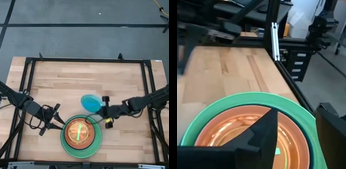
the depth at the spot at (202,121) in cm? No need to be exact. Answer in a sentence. Its depth is about 30 cm.
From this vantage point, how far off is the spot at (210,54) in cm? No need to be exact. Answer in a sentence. I'd say 58 cm.
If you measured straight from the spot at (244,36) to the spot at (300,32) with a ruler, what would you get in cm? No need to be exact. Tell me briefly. 312 cm or so.
